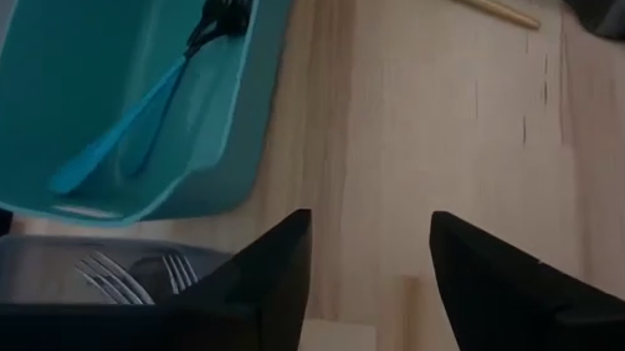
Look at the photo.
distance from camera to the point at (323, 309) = 21.5 centimetres
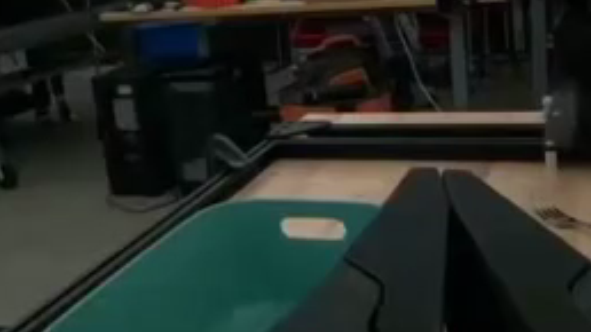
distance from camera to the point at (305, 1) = 289.5 centimetres
